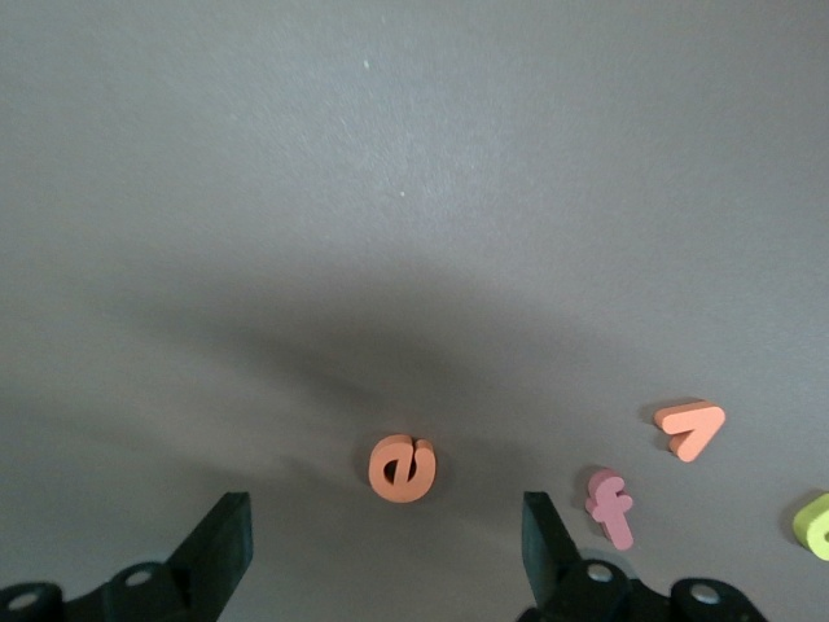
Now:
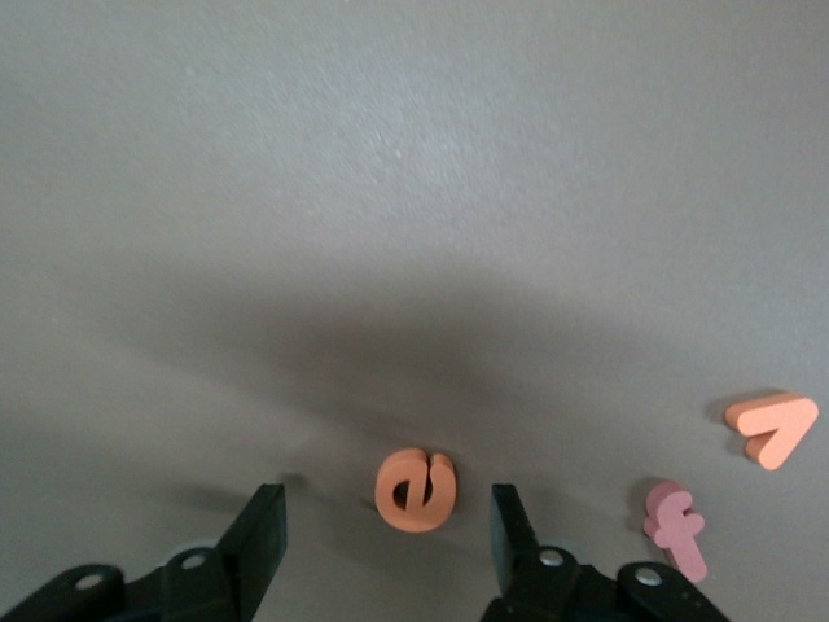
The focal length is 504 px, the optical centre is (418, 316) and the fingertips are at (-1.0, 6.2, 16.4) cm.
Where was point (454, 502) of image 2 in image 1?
[433, 478]
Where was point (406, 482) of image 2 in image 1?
[394, 461]
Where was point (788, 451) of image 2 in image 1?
[700, 447]
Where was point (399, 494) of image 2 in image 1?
[388, 471]
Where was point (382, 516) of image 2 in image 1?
[374, 489]
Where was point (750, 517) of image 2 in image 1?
[669, 499]
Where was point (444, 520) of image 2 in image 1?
[425, 493]
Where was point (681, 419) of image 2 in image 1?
[620, 418]
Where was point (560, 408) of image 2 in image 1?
[523, 406]
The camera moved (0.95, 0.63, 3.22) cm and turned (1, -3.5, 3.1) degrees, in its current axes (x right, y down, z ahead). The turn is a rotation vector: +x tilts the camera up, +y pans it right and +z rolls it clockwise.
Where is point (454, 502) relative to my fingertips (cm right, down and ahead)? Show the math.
In image 1: (433, 478)
Lens distortion: small
Without the rotation = (433, 478) rotated by (-1, 3.5, -3.1) degrees = (473, 487)
Parallax in x = 473 - 454 = 19 px
Pixels from centre = 473 - 418 = 55 px
Depth = (focal length · move right - pixels from centre · move ahead) / parallax = (504 · 0.95 - 55 · 3.22) / 19 = (478.8 - 177.1) / 19 = 301.7 / 19 = 15.9 cm
Right of the camera = (x - centre x) · depth / focal length = (454 - 418) · 15.9 / 504 = 1.1 cm
Down from the camera = (y - centre y) · depth / focal length = (502 - 316) · 15.9 / 504 = 5.9 cm
From the fingertips = (right, down, depth) - fingertips = (1.1, 5.9, 15.9) - (-1.0, 6.2, 16.4) = (2.1, -0.3, -0.5) cm
Would closing now pinch that exact spot? maybe
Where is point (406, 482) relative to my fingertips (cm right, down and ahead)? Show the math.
In image 1: (394, 461)
Lens distortion: small
Without the rotation = (394, 461) rotated by (-1, 3.5, -3.1) degrees = (433, 471)
Parallax in x = 433 - 406 = 27 px
Pixels from centre = 433 - 418 = 15 px
Depth = (focal length · move right - pixels from centre · move ahead) / parallax = (504 · 0.95 - 15 · 3.22) / 27 = (478.8 - 48.3) / 27 = 430.5 / 27 = 15.9 cm
Right of the camera = (x - centre x) · depth / focal length = (406 - 418) · 15.9 / 504 = -0.4 cm
Down from the camera = (y - centre y) · depth / focal length = (482 - 316) · 15.9 / 504 = 5.2 cm
From the fingertips = (right, down, depth) - fingertips = (-0.4, 5.2, 15.9) - (-1.0, 6.2, 16.4) = (0.6, -1.0, -0.5) cm
Would closing now pinch that exact spot? yes
